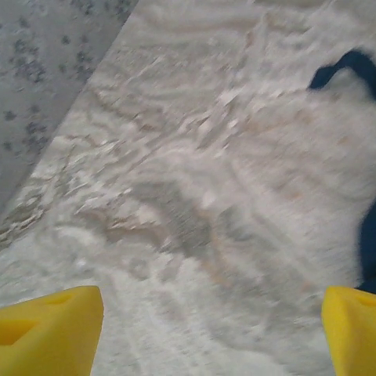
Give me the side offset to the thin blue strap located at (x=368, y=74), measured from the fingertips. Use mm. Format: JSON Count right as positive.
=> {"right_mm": 142}
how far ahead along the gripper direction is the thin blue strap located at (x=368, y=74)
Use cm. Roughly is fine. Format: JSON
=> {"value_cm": 22}
